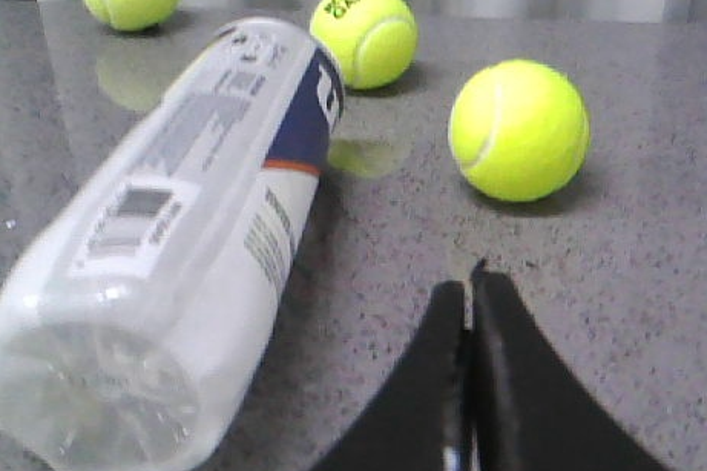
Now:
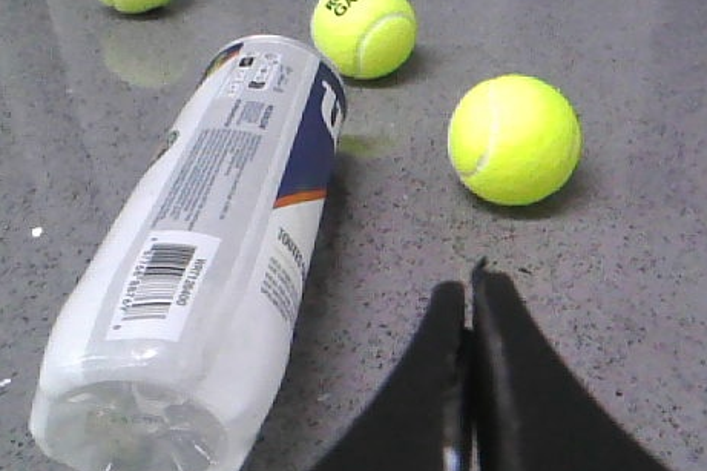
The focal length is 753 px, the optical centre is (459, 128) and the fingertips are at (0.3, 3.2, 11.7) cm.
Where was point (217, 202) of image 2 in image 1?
[200, 155]
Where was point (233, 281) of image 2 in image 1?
[213, 229]
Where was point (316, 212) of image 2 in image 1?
[308, 189]
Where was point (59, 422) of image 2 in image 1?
[10, 382]
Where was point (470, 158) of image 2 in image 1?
[472, 145]
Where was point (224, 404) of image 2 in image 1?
[197, 358]
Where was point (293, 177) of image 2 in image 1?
[284, 144]
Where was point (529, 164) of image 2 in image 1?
[535, 150]
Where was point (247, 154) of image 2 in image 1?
[235, 116]
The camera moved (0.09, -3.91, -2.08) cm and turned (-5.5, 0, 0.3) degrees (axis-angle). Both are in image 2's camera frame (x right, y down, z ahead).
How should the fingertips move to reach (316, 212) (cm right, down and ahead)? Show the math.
Match in image 1: (308, 189)
Lens distortion: small
Without the rotation = (308, 189) rotated by (5.5, 0, -0.3) degrees = (309, 117)
Parallax in y = 117 − 212 = -95 px
Pixels from centre = 117 − 128 = -11 px
Depth = (focal length × move down − pixels from centre × move ahead) ÷ parallax = (753 × (-3.91) − (-11) × (-2.08)) ÷ (-95) = (-2944.23 − 22.88) ÷ (-95) = -2967.11 ÷ (-95) = 31.2 cm
Right of the camera = (x − centre x) × depth ÷ focal length = (316 − 459) × 31.2 ÷ 753 = -5.9 cm
Down from the camera = (y − centre y) × depth ÷ focal length = (212 − 128) × 31.2 ÷ 753 = 3.5 cm
Offset = (right, down, depth) − fingertips = (-5.9, 3.5, 31.2) − (0.3, 3.2, 11.7) = (-6.2, 0.3, 19.5) cm
Would the fingertips close on that exact spot? no
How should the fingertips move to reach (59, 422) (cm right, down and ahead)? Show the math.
Match in image 1: (10, 382)
Lens distortion: small
Without the rotation = (10, 382) rotated by (5.5, 0, -0.3) degrees = (23, 306)
Parallax in y = 306 − 422 = -116 px
Pixels from centre = 306 − 128 = 178 px
Depth = (focal length × move down − pixels from centre × move ahead) ÷ parallax = (753 × (-3.91) − 178 × (-2.08)) ÷ (-116) = (-2944.23 − (-370.24)) ÷ (-116) = -2573.99 ÷ (-116) = 22.2 cm
Right of the camera = (x − centre x) × depth ÷ focal length = (59 − 459) × 22.2 ÷ 753 = -11.8 cm
Down from the camera = (y − centre y) × depth ÷ focal length = (422 − 128) × 22.2 ÷ 753 = 8.7 cm
Offset = (right, down, depth) − fingertips = (-11.8, 8.7, 22.2) − (0.3, 3.2, 11.7) = (-12.1, 5.5, 10.5) cm
Would the fingertips close on that exact spot? no
